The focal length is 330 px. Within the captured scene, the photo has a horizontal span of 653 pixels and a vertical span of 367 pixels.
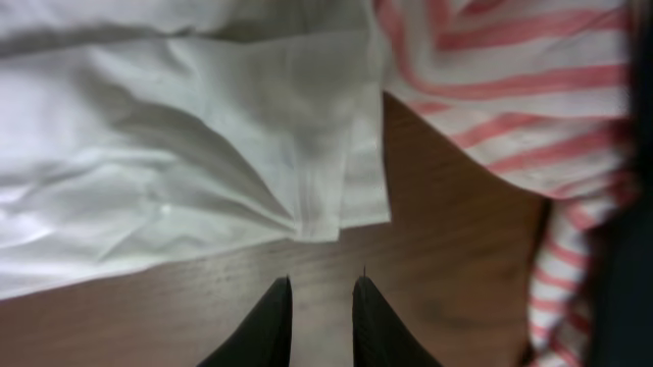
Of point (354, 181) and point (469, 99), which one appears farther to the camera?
point (354, 181)

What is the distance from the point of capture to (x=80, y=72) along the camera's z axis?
124mm

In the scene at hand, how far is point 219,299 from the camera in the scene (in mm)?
175

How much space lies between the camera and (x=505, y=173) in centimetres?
16.2

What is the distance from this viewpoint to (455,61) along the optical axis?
4.25 inches

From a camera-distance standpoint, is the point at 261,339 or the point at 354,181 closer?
the point at 261,339

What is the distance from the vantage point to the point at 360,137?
0.15 meters

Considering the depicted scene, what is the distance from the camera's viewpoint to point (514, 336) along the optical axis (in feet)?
0.73

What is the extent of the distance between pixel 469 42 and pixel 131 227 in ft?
0.52

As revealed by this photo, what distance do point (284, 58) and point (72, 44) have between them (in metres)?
0.08

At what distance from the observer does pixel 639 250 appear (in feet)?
0.49

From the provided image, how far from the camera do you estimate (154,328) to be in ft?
0.58

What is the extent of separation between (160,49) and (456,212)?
0.16 meters

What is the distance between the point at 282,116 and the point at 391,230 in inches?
3.22

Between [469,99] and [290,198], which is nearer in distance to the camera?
[469,99]

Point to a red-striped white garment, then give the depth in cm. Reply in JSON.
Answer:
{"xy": [510, 93], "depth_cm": 12.1}

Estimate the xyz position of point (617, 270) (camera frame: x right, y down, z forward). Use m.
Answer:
(0.142, 0.043, 0.158)

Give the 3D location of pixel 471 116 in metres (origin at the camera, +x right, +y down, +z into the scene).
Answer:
(0.066, -0.029, 0.147)
